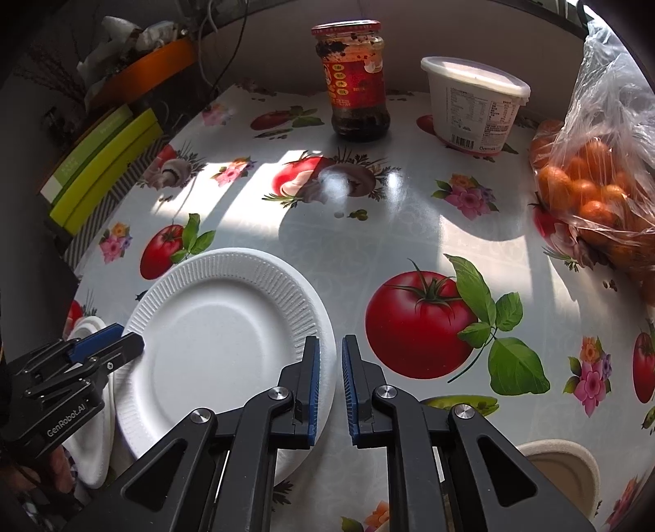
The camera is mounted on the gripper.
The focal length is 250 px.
### Camera distance of the spot at (486, 269)? No need to be exact.
6 inches

### Distance, the spot at (329, 251) to the spot at (486, 269)? No need to be exact.
4 inches

### Is the gap between the camera and the spot at (511, 300) smaller than 9 inches? Reply YES or NO.
YES

